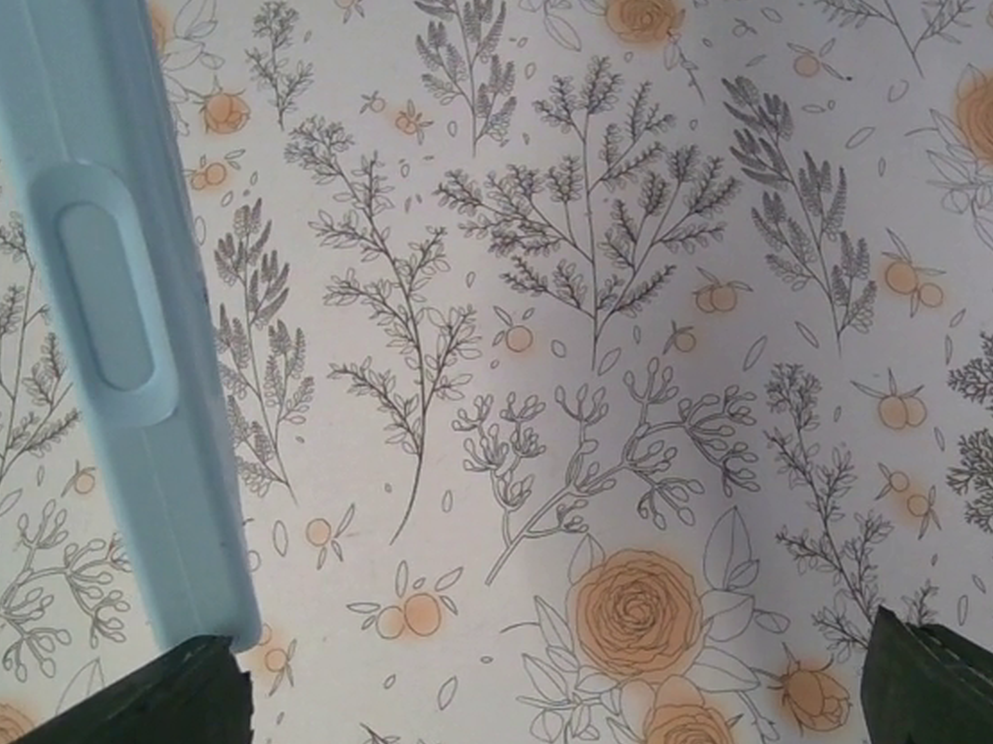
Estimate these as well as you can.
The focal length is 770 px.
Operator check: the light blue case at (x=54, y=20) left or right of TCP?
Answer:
Left
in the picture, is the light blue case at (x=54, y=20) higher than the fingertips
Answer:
Yes
